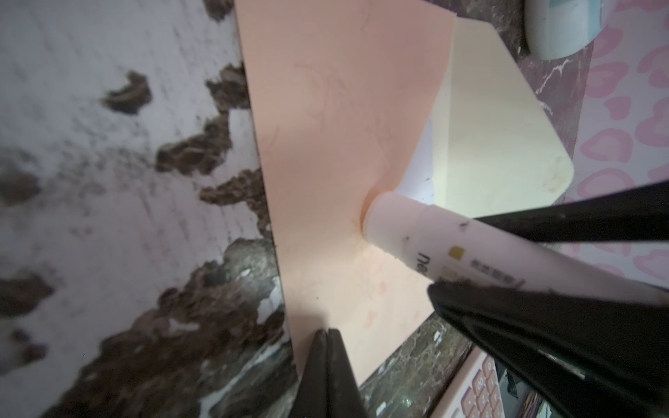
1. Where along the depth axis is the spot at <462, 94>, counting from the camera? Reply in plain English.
Along the camera's viewing axis, the spot at <462, 94> is 5.1 in out.
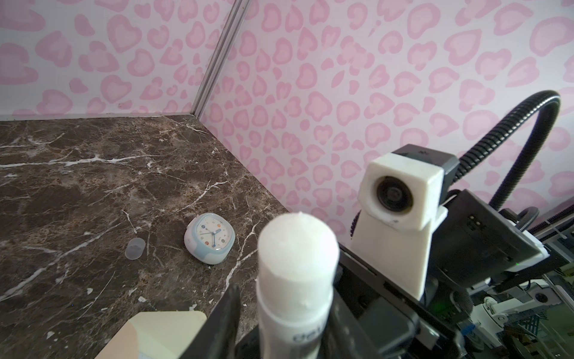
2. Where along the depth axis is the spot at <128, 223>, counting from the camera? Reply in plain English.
Along the camera's viewing axis, the spot at <128, 223> is 14.8 in out.
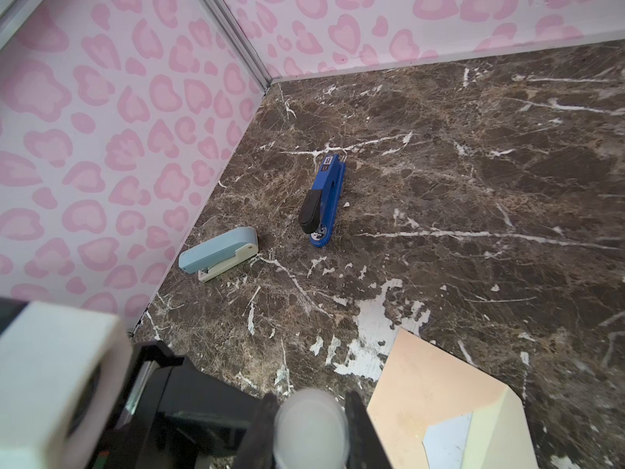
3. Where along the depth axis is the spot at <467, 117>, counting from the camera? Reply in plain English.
Along the camera's viewing axis, the spot at <467, 117> is 15.8 in out.
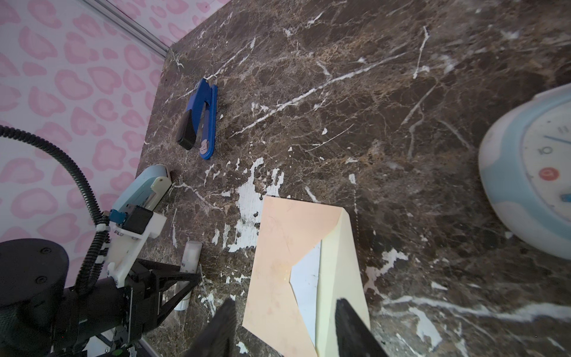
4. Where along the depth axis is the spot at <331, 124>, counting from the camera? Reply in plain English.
Along the camera's viewing axis, the spot at <331, 124> is 9.7 in out.
